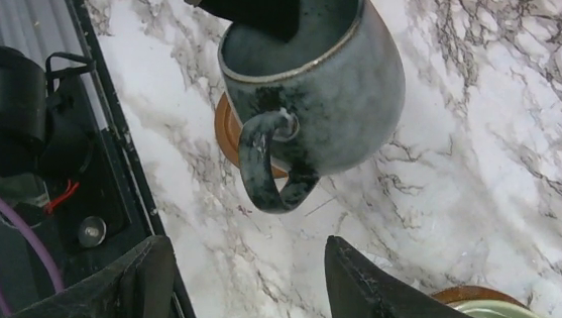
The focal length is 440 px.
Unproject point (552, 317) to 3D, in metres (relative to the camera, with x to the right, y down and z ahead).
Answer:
(0.191, 0.112, 0.307)

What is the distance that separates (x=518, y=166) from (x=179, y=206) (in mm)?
285

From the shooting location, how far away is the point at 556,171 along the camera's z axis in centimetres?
33.6

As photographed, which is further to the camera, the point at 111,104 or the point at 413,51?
the point at 111,104

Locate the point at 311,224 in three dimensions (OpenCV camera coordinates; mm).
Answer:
(25, 55, 366)

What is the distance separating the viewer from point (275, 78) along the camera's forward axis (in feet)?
0.67

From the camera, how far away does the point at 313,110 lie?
0.687 ft

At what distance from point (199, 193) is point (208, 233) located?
0.04 metres

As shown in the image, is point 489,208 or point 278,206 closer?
point 278,206

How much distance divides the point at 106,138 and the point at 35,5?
0.22m

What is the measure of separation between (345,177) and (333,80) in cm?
17.7

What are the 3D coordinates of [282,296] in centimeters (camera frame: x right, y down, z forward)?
(0.1, 11.3, 35.4)

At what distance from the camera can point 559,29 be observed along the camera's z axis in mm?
369

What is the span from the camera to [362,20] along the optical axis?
209mm

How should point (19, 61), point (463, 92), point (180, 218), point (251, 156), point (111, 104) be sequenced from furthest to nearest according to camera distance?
point (111, 104)
point (180, 218)
point (463, 92)
point (19, 61)
point (251, 156)

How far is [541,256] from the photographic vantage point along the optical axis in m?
0.32

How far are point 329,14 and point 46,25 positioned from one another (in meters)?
0.41

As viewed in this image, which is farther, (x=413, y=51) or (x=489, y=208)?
(x=413, y=51)

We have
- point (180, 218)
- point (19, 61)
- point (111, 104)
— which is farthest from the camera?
point (111, 104)

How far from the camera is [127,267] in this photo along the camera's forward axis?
0.11 m

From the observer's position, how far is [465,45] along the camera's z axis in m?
0.38

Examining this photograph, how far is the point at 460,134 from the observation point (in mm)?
361

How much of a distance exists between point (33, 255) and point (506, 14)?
48.7 cm
